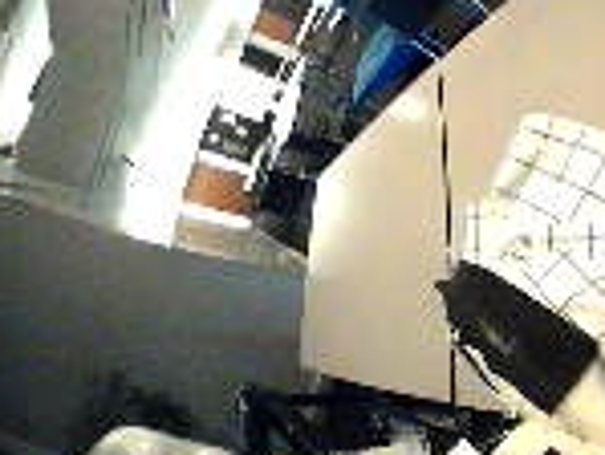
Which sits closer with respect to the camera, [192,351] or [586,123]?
[586,123]

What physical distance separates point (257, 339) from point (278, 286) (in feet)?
1.347

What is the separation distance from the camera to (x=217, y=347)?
2175 mm

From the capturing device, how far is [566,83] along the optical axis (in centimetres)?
34.0

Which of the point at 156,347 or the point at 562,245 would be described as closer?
the point at 562,245

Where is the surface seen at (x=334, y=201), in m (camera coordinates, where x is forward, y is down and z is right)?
(1.260, -0.106, 0.127)

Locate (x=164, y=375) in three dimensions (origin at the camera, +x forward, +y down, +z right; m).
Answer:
(2.046, 0.995, -1.010)

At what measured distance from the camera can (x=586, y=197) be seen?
0.929 feet

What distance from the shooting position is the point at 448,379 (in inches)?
18.14

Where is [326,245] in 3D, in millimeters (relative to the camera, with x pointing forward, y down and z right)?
(1225, 72, 92)

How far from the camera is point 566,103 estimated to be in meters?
0.338

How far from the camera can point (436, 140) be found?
671 millimetres

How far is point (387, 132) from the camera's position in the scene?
941 mm

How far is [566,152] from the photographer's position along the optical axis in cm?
32.3

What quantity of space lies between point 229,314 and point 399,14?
2.231 m

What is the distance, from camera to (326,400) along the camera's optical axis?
143.5cm

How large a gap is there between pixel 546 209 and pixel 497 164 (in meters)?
0.152

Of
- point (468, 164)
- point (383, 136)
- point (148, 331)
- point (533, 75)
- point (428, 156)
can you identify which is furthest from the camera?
point (148, 331)

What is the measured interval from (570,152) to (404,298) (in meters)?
0.458

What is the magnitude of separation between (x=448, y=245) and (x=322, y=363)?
0.659 meters

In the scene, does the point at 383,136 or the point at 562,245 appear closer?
the point at 562,245

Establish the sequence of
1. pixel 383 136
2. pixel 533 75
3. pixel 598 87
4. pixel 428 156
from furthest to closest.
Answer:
pixel 383 136 > pixel 428 156 > pixel 533 75 > pixel 598 87

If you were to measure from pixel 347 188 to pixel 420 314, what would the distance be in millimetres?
663
